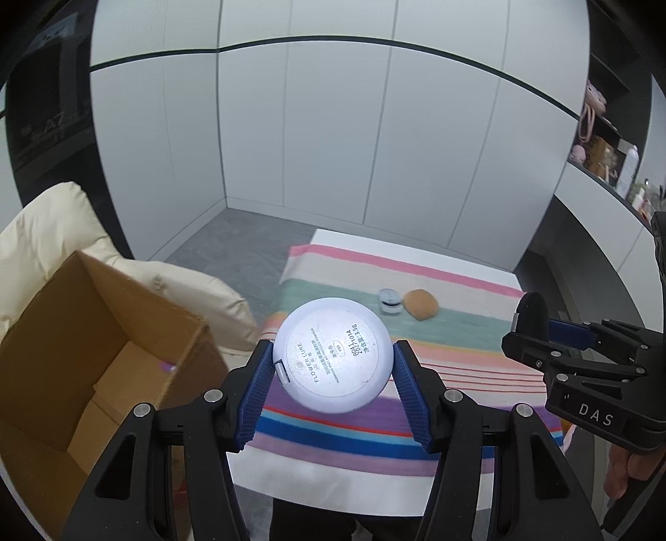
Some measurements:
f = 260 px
How far is the point at (212, 228) from where the picture was taken in inches? -> 54.1 inches
Can you tell me which is farther away, the striped cloth seen at (457, 328) or the point at (300, 78)? -> The point at (300, 78)
Of the round white powder compact seen at (333, 354) and the black compact seen at (533, 318), which is a longer way from the camera? -> The black compact
closer to camera: the point at (474, 152) or the point at (217, 408)? -> The point at (217, 408)
I'd like to know which is nearer the camera: the point at (334, 450) or the point at (450, 247). -> The point at (334, 450)
